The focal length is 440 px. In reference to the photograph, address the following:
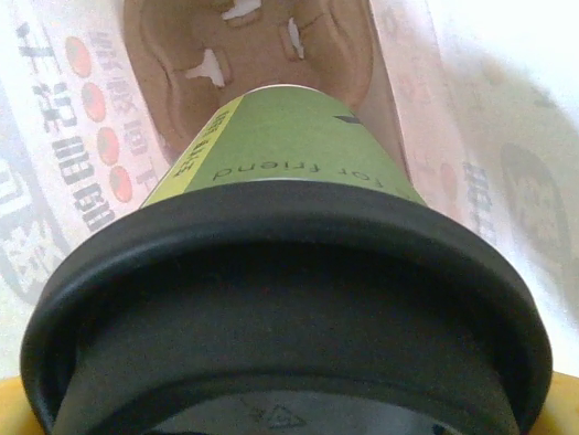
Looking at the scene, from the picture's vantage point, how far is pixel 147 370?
54 millimetres

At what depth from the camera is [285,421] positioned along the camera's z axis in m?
0.066

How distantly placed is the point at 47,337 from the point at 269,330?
36 mm

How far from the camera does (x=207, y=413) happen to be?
0.065m

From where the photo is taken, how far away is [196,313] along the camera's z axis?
0.185ft

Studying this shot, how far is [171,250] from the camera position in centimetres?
5.8

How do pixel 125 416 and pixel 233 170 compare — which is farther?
pixel 233 170

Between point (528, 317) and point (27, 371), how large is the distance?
7.8cm

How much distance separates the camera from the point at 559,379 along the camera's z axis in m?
0.080

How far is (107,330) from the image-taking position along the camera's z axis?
0.203 feet

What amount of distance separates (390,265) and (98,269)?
0.041 m

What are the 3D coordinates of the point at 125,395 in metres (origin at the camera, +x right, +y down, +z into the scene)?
(-0.021, 0.022, 0.053)

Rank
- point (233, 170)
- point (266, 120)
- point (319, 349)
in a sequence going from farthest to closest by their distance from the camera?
point (266, 120) → point (233, 170) → point (319, 349)

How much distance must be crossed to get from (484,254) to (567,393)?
32mm

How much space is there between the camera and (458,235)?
0.063 meters

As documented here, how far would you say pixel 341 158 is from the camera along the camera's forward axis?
0.264ft

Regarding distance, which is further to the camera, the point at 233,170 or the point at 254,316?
the point at 233,170

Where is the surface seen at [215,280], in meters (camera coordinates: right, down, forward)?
(-0.010, 0.009, 0.059)

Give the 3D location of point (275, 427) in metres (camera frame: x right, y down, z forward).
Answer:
(-0.002, 0.033, 0.067)

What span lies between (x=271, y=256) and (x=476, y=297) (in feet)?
0.103

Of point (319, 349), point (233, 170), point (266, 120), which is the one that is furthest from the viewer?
point (266, 120)

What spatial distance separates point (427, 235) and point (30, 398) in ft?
0.223

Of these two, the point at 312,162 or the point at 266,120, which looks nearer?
the point at 312,162
